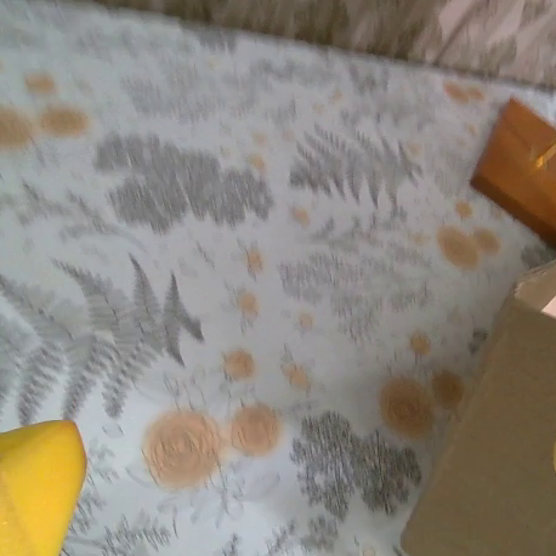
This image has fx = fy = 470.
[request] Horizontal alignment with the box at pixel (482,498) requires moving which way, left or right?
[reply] Right.
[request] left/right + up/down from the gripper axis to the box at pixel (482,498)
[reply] 64 mm to the right, 86 mm down.
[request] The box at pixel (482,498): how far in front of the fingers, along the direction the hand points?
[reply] 54 mm.
